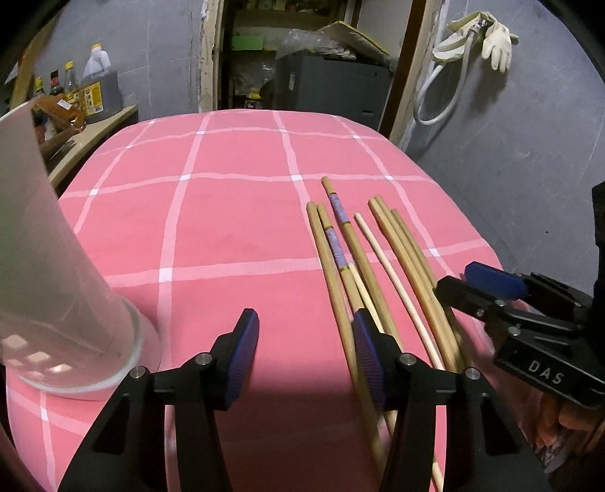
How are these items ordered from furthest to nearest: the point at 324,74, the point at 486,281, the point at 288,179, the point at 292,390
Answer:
the point at 324,74 → the point at 288,179 → the point at 486,281 → the point at 292,390

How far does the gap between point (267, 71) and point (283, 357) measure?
1955 millimetres

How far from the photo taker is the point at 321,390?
104 mm

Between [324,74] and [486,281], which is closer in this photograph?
[486,281]

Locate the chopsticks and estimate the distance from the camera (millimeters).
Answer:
(391, 272), 156 millimeters

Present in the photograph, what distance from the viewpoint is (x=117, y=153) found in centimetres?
20.6

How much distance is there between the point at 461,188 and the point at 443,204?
0.616 m

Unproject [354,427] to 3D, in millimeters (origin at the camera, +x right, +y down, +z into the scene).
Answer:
(26, 87, 92)

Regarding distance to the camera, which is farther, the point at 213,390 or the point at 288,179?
the point at 288,179

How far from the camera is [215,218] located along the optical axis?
164mm

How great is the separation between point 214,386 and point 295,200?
161 millimetres

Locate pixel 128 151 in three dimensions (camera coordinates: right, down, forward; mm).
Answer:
(-221, -131, 208)

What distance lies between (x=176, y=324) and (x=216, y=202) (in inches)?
4.01

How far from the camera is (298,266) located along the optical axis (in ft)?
0.500

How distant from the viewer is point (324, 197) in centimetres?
20.4

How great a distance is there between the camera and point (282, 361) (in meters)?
0.112

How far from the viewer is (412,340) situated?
12.7 cm

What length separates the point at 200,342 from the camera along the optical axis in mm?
111
